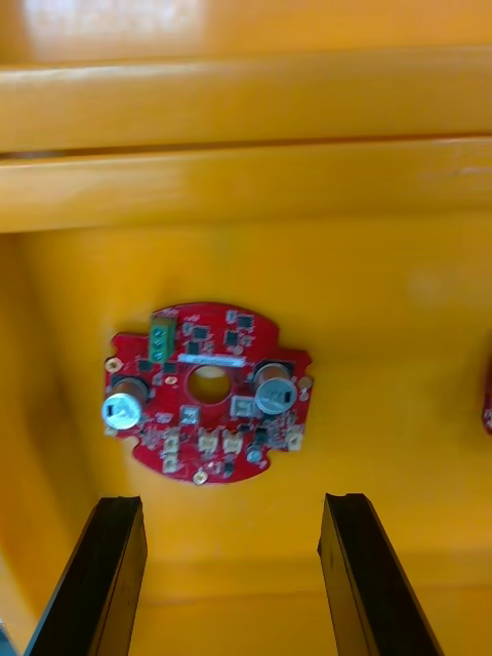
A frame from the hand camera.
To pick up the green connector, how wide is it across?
1.0 cm

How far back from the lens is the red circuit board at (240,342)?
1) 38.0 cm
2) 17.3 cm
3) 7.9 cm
2)

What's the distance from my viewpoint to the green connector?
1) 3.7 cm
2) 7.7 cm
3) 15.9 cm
3)

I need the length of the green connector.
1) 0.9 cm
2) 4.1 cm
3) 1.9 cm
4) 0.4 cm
3)

